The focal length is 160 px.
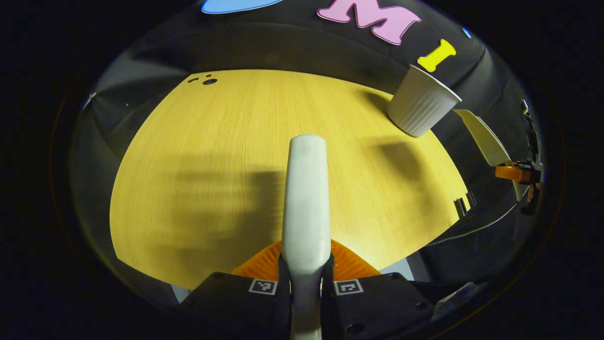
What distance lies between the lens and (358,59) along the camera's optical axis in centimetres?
47.1

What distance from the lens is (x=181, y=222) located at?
17.8cm

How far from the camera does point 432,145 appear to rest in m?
0.491

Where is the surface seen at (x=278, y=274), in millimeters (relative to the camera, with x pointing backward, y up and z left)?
(-82, -78, 16)

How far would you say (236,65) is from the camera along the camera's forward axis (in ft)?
1.548

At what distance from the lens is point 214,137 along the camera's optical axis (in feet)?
0.916

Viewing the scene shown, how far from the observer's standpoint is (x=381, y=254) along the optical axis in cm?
21.4

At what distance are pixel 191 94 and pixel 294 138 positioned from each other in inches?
18.25

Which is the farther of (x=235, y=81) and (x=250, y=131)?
(x=235, y=81)

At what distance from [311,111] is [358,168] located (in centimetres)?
21.2

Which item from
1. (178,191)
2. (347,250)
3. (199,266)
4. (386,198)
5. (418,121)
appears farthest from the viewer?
(418,121)

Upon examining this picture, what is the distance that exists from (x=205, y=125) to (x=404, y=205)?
48.3cm

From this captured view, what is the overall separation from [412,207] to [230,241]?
0.368 meters

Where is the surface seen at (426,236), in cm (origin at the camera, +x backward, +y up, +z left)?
(-24.8, -17.5, -28.7)

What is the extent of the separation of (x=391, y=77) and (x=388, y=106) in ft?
0.863

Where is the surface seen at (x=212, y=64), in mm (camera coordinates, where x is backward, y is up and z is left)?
(-425, 486, 369)

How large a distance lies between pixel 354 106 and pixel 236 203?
0.477 meters

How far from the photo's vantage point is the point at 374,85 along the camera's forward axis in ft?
2.055

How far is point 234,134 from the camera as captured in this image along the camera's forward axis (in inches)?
11.60

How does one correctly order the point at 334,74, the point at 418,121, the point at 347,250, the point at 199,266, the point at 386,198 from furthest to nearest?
the point at 334,74 > the point at 418,121 > the point at 386,198 > the point at 199,266 > the point at 347,250

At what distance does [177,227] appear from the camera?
170 mm

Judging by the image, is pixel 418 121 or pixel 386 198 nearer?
pixel 386 198

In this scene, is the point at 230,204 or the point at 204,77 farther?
the point at 204,77
